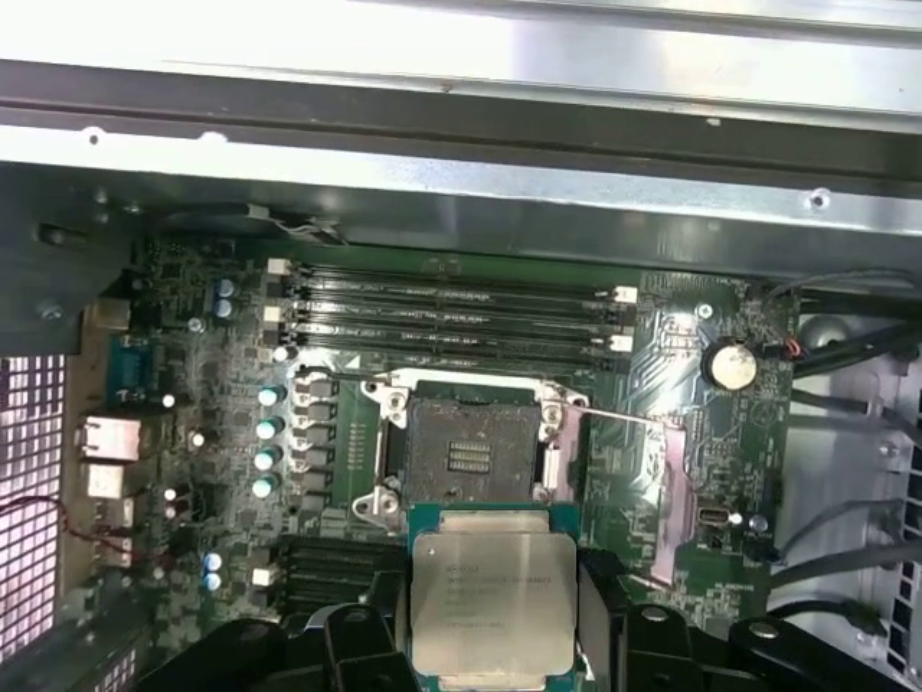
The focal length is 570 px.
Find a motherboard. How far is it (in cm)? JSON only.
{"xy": [340, 388], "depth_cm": 26.2}
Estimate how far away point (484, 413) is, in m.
0.258
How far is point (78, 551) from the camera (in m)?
0.240
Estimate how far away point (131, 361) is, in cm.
25.5
